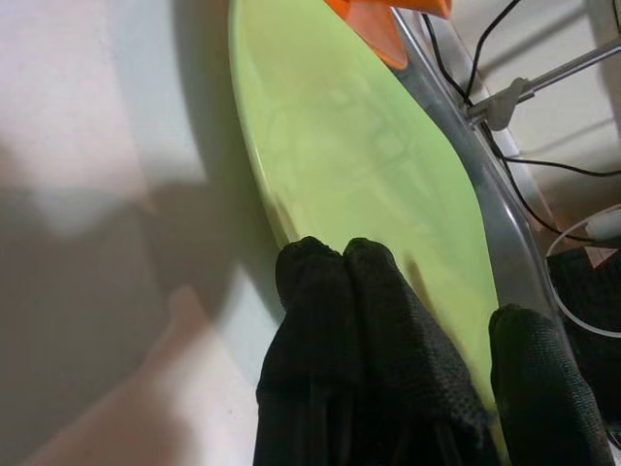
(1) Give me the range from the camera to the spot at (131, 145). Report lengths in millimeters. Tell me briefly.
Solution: Looking through the camera, the spot at (131, 145) is about 110 mm away.
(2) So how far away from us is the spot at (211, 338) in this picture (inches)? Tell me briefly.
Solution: From where the picture was taken, the spot at (211, 338) is about 4.3 in away.
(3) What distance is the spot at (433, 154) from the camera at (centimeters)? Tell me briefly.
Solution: In camera coordinates, the spot at (433, 154) has a depth of 26.7 cm.
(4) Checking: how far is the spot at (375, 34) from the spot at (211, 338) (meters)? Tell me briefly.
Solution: Straight-line distance, the spot at (375, 34) to the spot at (211, 338): 0.276 m.
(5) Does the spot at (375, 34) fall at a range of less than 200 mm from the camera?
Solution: Nope
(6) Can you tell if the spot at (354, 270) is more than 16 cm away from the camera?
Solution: Nope
